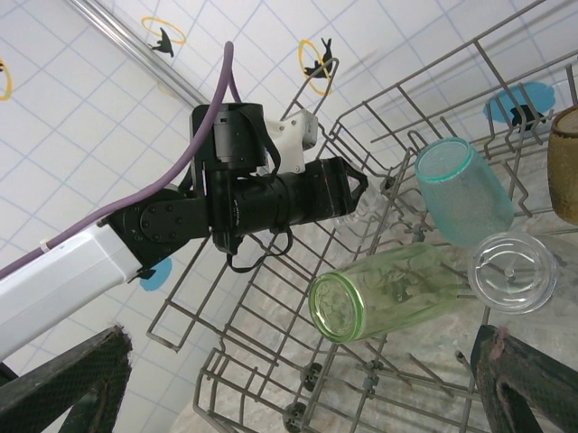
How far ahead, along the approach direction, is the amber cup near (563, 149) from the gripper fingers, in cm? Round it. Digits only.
19
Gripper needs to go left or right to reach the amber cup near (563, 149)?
right
